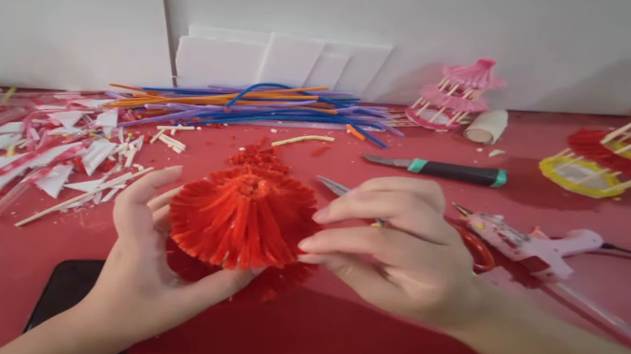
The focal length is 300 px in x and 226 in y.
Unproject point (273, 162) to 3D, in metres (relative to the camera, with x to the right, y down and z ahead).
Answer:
(-0.055, -0.026, 0.388)

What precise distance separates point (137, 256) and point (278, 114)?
1.222 feet

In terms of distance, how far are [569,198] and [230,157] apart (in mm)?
461

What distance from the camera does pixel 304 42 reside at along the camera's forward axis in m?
0.433

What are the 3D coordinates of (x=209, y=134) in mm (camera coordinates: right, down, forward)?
(-151, -83, 410)

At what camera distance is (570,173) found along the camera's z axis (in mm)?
520

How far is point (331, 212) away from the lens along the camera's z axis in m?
0.170

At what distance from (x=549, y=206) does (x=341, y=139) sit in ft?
0.949

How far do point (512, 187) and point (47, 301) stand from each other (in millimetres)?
559

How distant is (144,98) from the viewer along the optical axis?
388 mm

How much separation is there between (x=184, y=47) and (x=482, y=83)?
1.380ft

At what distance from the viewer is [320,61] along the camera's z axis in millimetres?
466

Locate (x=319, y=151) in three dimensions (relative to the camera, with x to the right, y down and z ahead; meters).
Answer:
(0.004, -0.048, 0.438)

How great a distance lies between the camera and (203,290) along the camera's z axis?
16.1 centimetres

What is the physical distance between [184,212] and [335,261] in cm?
9.7

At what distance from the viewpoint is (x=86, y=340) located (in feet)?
0.436

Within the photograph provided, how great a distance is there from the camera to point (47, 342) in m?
0.127

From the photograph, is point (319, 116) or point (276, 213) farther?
point (319, 116)

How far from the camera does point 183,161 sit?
35.3 centimetres
